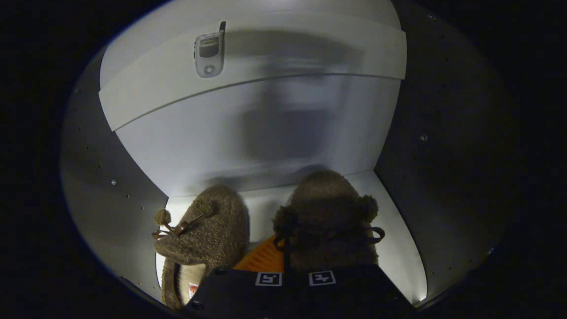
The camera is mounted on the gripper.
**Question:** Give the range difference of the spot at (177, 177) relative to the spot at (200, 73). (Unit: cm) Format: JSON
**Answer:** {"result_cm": 9.0}

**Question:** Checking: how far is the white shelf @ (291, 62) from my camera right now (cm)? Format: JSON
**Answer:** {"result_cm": 9.5}

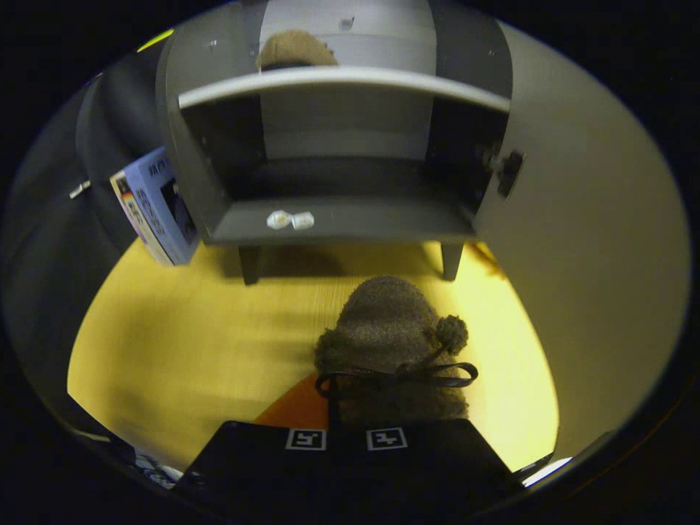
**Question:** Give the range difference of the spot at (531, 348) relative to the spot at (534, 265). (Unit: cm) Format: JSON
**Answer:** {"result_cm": 10.3}

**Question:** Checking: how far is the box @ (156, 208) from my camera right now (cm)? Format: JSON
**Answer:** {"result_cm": 29.4}

